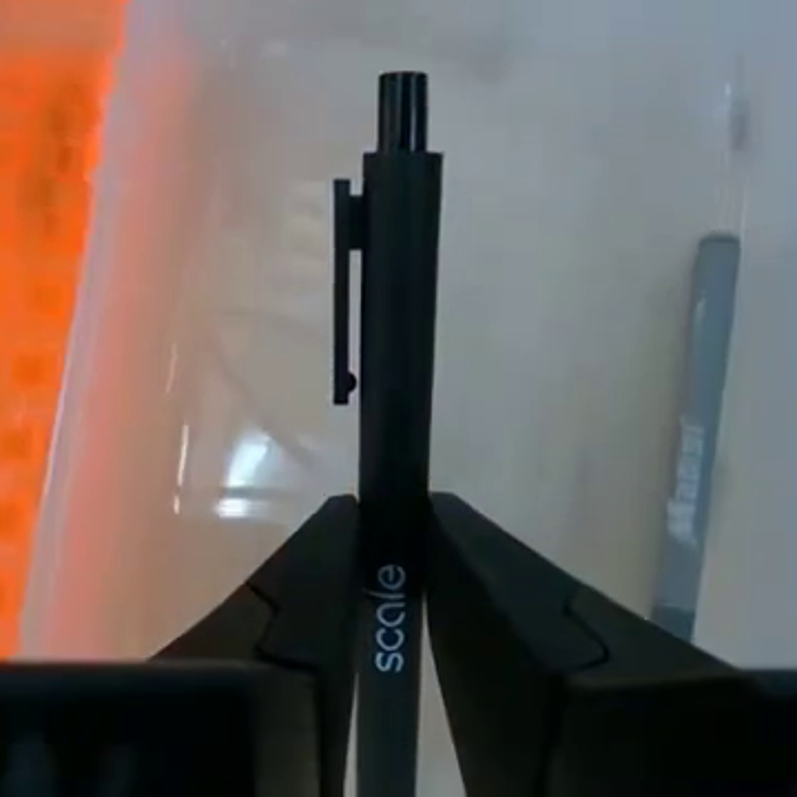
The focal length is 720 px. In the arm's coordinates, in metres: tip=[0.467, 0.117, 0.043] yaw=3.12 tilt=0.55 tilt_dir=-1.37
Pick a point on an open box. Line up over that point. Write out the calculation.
Open box: at (547, 333)
Spot straight below the gripper: (396, 532)
Error right in the image: about 0.032 m
Error up in the image: about 0.044 m
Image right, in the arm's axes = (cos(yaw), sin(yaw)) = (cos(3.12), sin(3.12)) = (-1.000, 0.022)
Image up, in the arm's axes = (-sin(yaw), cos(yaw)) = (-0.022, -1.000)
Move = error right * image right + error up * image up = 0.032 * (-1.000, 0.022) + 0.044 * (-0.022, -1.000) = (-0.033, -0.043) m
New position = tip + move = (0.467, 0.117) + (-0.033, -0.043) = (0.434, 0.074) m
Distance to move = sqrt((-0.033)^2 + (-0.043)^2) = 0.054 m
Lined up already (within 0.02 m)? 0.054 >= 0.02, so no
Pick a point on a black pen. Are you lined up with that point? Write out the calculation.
Black pen: at (392, 333)
Spot straight below the gripper: (396, 532)
Error right in the image: about 0.001 m
Error up in the image: about 0.024 m
Image right, in the arm's axes = (cos(yaw), sin(yaw)) = (cos(3.12), sin(3.12)) = (-1.000, 0.022)
Image up, in the arm's axes = (-sin(yaw), cos(yaw)) = (-0.022, -1.000)
Move = error right * image right + error up * image up = 0.001 * (-1.000, 0.022) + 0.024 * (-0.022, -1.000) = (-0.002, -0.024) m
New position = tip + move = (0.467, 0.117) + (-0.002, -0.024) = (0.465, 0.093) m
Distance to move = sqrt((-0.002)^2 + (-0.024)^2) = 0.024 m
Lined up (within 0.02 m)? 0.024 >= 0.02, so no
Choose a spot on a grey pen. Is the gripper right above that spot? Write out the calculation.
Grey pen: at (696, 421)
Spot straight below the gripper: (396, 532)
Error right in the image: about 0.061 m
Error up in the image: about 0.024 m
Image right, in the arm's axes = (cos(yaw), sin(yaw)) = (cos(3.12), sin(3.12)) = (-1.000, 0.022)
Image up, in the arm's axes = (-sin(yaw), cos(yaw)) = (-0.022, -1.000)
Move = error right * image right + error up * image up = 0.061 * (-1.000, 0.022) + 0.024 * (-0.022, -1.000) = (-0.062, -0.023) m
New position = tip + move = (0.467, 0.117) + (-0.062, -0.023) = (0.405, 0.094) m
Distance to move = sqrt((-0.062)^2 + (-0.023)^2) = 0.066 m
Lined up (within 0.02 m)? 0.066 >= 0.02, so no
